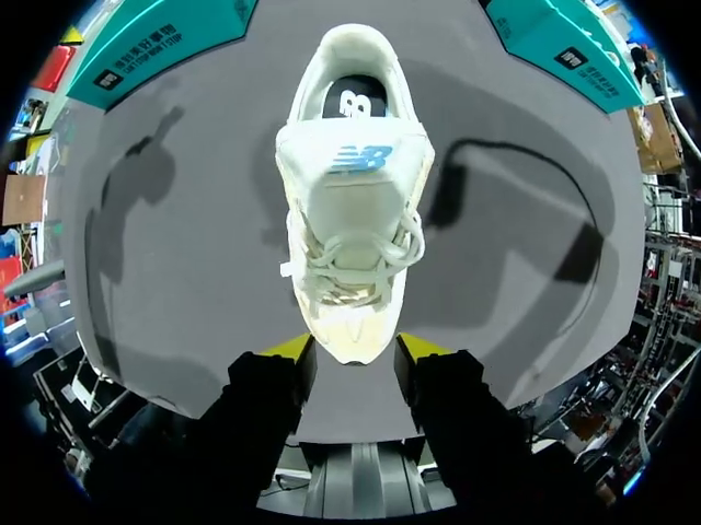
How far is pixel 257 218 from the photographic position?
0.231m

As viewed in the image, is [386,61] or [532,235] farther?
[532,235]

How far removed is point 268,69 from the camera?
20.7cm

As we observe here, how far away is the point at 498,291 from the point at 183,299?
405 mm

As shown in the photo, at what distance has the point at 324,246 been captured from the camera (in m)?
0.140

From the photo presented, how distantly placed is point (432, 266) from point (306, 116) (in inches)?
7.51

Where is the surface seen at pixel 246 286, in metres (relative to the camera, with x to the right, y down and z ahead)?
(-0.122, 0.039, 0.239)

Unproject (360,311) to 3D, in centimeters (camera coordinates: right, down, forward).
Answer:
(0.4, 4.5, 17.0)

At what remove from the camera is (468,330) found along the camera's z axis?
253 mm

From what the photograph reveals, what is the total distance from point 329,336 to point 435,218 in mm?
159

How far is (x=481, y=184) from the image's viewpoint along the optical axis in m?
0.232

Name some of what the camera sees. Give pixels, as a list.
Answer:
- tongue (356, 164)

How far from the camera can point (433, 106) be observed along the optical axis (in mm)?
219

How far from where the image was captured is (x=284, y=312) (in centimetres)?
24.4

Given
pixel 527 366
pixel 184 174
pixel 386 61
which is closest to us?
pixel 386 61

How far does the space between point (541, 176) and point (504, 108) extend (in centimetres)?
10.5

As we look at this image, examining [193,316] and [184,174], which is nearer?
[184,174]

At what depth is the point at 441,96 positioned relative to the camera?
8.56 inches
